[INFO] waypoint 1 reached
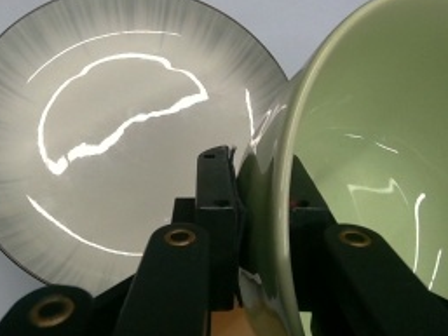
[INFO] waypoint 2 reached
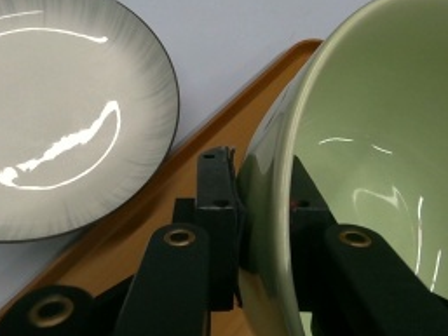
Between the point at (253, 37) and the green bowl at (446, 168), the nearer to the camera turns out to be the green bowl at (446, 168).
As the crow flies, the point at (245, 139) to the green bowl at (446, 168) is 13.6 cm.
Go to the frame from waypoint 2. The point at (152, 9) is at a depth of 30.1 cm.
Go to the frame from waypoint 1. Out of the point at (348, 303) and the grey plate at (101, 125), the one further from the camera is the grey plate at (101, 125).
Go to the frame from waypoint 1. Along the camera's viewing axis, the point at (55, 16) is 20.8 cm out.
